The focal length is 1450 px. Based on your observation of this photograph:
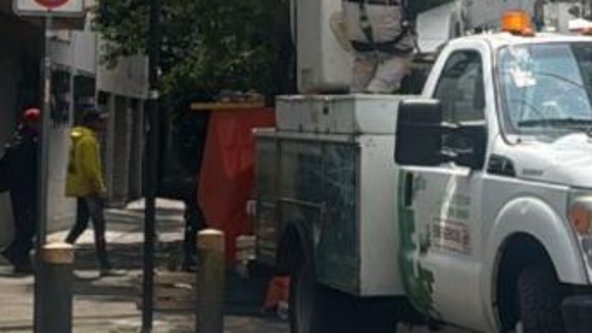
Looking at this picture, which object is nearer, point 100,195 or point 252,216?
point 252,216

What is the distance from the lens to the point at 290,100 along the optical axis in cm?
1054

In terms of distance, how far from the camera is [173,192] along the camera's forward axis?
17536 mm

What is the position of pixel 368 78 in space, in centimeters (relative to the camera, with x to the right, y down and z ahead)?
(52, -63, 1031)

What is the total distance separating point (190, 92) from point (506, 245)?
12890 millimetres

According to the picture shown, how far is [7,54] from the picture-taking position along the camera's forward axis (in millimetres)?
21350

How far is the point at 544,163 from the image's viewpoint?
7066 millimetres

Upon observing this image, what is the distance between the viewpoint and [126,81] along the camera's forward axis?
3319 cm

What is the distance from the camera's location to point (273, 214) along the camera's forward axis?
1089 centimetres

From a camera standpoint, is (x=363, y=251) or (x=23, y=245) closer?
(x=363, y=251)

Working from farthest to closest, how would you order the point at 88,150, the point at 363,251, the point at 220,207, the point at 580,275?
the point at 88,150 > the point at 220,207 > the point at 363,251 > the point at 580,275

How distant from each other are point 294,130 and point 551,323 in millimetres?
3976

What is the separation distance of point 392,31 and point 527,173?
310 cm

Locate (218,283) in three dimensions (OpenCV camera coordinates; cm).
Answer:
(-58, 87, 1093)

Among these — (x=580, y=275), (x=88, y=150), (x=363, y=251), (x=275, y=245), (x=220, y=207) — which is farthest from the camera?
(x=88, y=150)

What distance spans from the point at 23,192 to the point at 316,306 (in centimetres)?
742

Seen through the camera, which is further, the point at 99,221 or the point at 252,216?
the point at 99,221

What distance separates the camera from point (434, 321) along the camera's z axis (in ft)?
28.8

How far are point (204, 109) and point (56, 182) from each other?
9242 millimetres

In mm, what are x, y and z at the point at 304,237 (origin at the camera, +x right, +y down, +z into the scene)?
(60, 478, 9877)

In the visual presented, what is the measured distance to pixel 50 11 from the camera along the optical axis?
10.4 metres

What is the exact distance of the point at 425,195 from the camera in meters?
8.32

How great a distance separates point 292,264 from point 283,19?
220 inches
